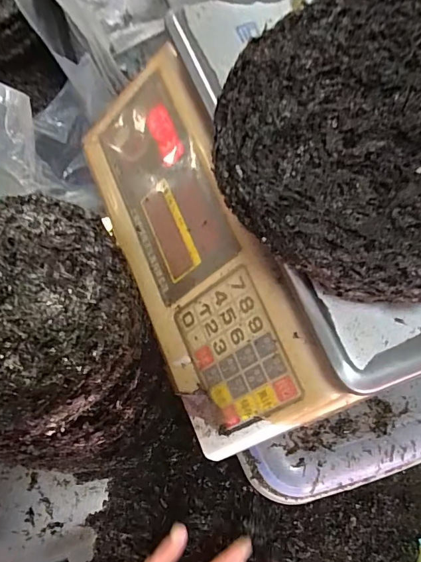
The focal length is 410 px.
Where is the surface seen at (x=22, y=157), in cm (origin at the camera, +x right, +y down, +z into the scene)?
(-23.1, -13.3, 56.5)

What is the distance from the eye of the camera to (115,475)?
44.7 centimetres

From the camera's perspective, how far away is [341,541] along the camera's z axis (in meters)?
0.372

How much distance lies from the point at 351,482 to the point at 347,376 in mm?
143

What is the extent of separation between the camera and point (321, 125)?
275 mm

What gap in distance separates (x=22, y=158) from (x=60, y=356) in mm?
358

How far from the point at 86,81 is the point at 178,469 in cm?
45.4

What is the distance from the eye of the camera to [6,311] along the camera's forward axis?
0.316 meters

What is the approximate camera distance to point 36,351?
29.3 cm

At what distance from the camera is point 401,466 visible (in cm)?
33.2

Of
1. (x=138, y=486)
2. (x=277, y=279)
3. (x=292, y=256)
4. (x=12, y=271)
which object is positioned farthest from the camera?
(x=138, y=486)

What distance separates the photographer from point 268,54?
301 mm

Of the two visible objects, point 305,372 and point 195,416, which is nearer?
point 305,372

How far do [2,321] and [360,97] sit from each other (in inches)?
11.09

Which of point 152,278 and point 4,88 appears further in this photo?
point 4,88

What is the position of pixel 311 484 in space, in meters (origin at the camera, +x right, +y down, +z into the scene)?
(0.087, 0.178, 0.316)

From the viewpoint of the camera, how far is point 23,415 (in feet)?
0.862

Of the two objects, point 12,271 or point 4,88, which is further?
point 4,88

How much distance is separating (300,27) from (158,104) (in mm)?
133

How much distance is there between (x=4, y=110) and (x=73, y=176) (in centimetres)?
12.7

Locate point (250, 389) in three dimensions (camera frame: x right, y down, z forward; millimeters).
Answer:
(30, 85, 292)

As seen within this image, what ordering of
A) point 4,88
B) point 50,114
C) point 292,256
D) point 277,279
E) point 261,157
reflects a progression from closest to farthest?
point 292,256 < point 261,157 < point 277,279 < point 50,114 < point 4,88

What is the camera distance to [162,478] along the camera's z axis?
419 mm
